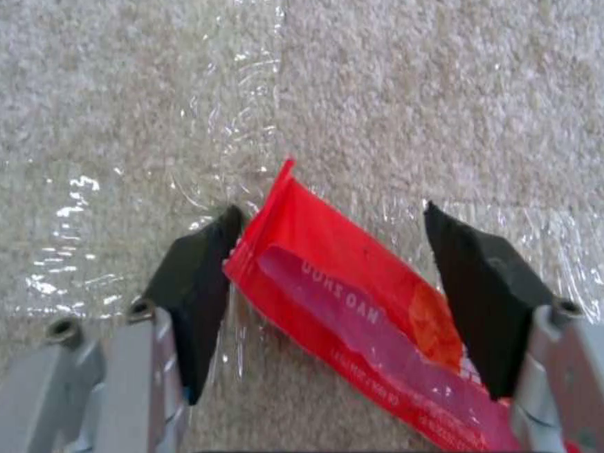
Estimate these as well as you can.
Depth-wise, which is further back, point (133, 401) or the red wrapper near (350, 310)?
The red wrapper near (350, 310) is further away.

